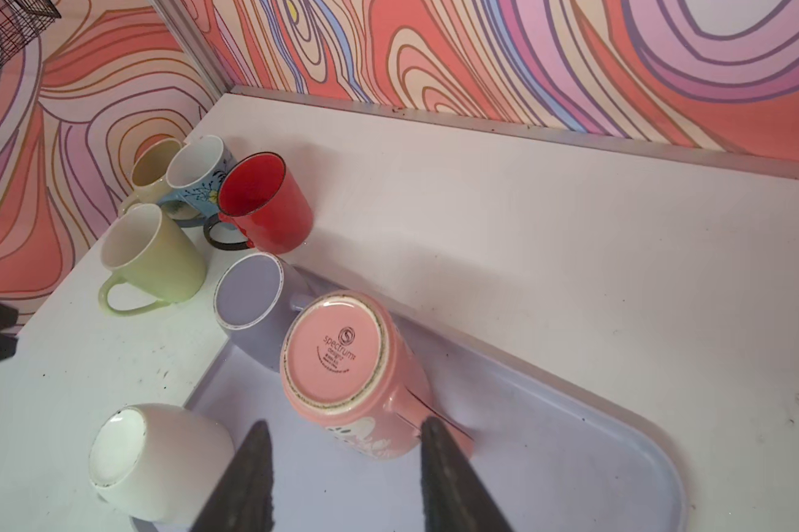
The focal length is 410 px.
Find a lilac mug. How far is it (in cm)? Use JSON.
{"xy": [262, 289], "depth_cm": 37.0}
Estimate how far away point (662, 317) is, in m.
0.32
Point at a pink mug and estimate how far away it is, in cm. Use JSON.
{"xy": [352, 373], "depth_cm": 26.6}
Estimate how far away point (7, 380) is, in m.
0.56
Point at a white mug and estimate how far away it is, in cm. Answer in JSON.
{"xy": [160, 455], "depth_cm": 31.2}
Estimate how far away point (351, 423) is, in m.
0.26
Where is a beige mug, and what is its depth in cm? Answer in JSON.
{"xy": [151, 258], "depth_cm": 45.1}
